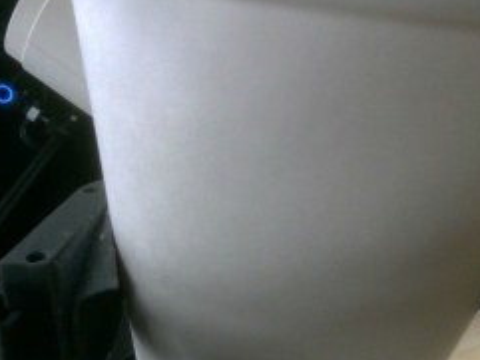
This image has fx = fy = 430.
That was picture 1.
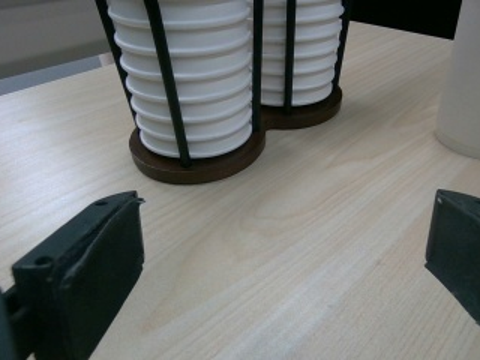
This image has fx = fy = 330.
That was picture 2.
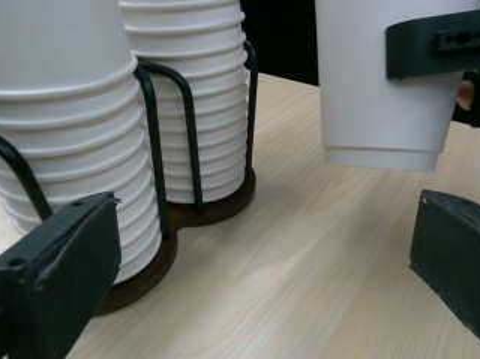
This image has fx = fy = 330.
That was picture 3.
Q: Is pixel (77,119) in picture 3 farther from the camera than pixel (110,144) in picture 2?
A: no
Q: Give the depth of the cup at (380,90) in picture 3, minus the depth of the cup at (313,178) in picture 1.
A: 4.2 in
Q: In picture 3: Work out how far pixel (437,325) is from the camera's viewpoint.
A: approx. 7.9 in
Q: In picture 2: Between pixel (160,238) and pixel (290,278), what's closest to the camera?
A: pixel (290,278)
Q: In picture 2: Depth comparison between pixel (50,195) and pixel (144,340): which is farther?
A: pixel (50,195)
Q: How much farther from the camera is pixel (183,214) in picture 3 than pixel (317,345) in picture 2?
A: 4.9 in
